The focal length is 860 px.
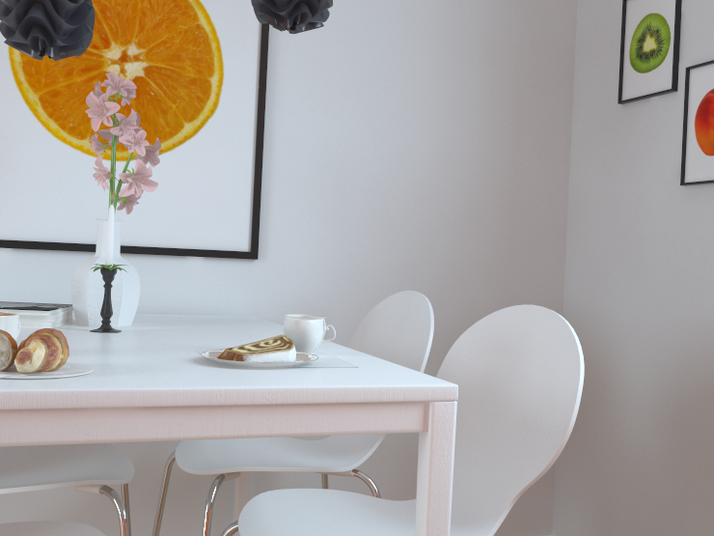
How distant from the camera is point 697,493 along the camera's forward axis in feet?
7.29

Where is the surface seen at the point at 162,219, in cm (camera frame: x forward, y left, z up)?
(237, 53, 13)

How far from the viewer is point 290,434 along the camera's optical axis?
1177 mm

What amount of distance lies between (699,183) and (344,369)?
1.32 meters

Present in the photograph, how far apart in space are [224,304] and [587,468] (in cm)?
124

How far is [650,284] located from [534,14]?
3.21 ft

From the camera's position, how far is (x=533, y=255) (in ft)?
9.15

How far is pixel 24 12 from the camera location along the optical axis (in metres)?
1.57

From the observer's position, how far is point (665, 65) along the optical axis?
2386 mm

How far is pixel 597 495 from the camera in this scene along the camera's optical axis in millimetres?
2619

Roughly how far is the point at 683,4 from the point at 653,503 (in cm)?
139

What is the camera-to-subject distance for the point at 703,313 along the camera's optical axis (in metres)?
2.22

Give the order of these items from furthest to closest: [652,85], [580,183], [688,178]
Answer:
[580,183] > [652,85] > [688,178]

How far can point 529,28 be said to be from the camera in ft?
9.06

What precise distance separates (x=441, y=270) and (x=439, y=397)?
145 cm

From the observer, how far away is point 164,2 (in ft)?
7.72

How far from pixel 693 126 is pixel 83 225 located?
1.66 meters

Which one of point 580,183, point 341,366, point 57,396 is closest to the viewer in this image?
point 57,396

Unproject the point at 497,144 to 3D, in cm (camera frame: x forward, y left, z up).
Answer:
(273, -45, 40)

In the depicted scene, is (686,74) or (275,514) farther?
(686,74)

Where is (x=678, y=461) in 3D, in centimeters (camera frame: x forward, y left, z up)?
(229, -87, -52)

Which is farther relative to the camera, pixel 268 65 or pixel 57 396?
pixel 268 65

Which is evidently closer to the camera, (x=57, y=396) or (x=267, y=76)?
(x=57, y=396)
